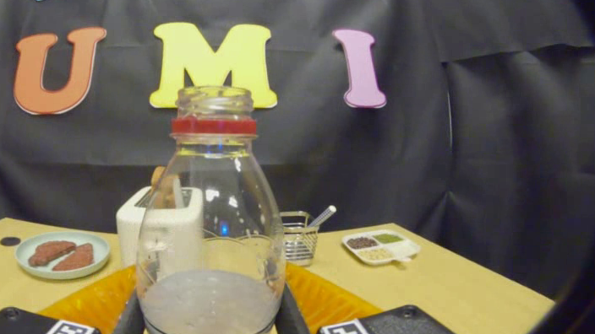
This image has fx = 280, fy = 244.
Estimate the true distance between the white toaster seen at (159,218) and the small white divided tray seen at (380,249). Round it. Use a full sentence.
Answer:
A string stretched from the white toaster seen at (159,218) to the small white divided tray seen at (380,249) would measure 57cm.
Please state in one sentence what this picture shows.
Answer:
The picture shows a clear bottle close to the camera, with a table holding food and kitchen items behind it and a black backdrop bearing colourful letters.
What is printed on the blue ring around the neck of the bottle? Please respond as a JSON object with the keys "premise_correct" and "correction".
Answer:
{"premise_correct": false, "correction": "The ring around the neck of the bottle is red, not blue, and no printing is discernible on it."}
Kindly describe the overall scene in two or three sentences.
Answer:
A transparent bottle stands in the foreground, in front of a light wooden table. On the table are a plate of brown food pieces, a white toaster, a small wire basket and a white divided tray. Dark sheeting covers the background and is decorated with large cut-out letters.
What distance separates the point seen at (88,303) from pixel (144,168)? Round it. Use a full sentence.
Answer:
The Euclidean distance from the point seen at (88,303) to pixel (144,168) measures 62cm.
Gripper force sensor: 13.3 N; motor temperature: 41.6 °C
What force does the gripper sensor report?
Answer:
13.3 N
